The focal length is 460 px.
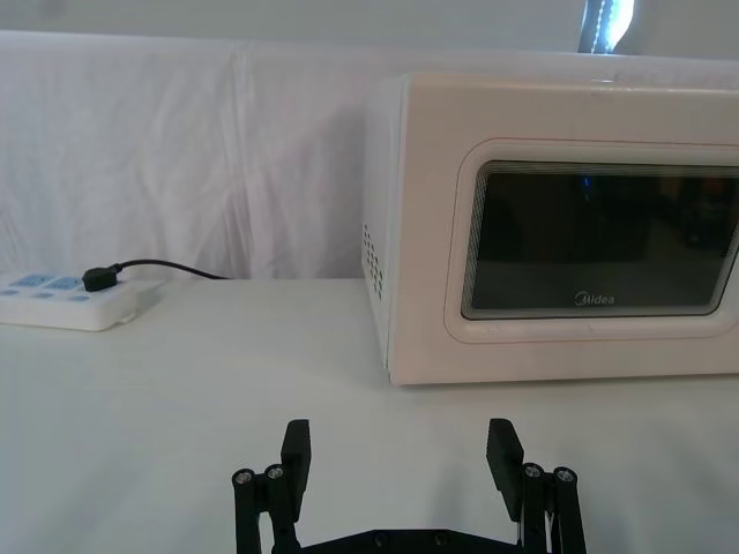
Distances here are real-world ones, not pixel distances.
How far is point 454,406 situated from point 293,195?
15.98 inches

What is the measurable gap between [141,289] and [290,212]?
22.5 cm

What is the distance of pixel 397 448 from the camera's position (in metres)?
0.332

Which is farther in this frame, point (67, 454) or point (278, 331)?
point (278, 331)

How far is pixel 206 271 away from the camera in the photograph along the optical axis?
27.15 inches

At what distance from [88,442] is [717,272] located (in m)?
0.514

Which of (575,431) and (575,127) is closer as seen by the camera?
(575,127)

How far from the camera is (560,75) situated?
638 mm

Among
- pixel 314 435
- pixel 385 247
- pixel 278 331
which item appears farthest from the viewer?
pixel 278 331

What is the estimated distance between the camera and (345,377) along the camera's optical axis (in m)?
0.417

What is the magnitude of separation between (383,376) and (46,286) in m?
0.397

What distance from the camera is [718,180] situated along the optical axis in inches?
13.69

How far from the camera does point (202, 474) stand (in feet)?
0.988

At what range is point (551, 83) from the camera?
1.009 ft

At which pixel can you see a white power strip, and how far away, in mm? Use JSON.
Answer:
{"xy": [65, 299], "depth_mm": 482}

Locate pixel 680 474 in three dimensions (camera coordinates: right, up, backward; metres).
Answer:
(0.212, -0.137, -0.313)

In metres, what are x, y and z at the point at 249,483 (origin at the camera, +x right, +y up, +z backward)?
(-0.040, -0.067, -0.147)

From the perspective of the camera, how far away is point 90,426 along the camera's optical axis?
342 mm
